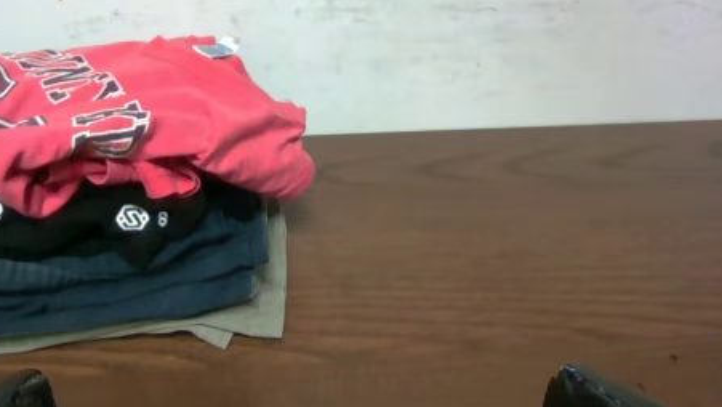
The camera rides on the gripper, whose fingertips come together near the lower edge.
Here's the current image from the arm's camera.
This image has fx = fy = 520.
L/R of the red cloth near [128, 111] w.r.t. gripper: left
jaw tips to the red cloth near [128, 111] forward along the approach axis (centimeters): 23.4
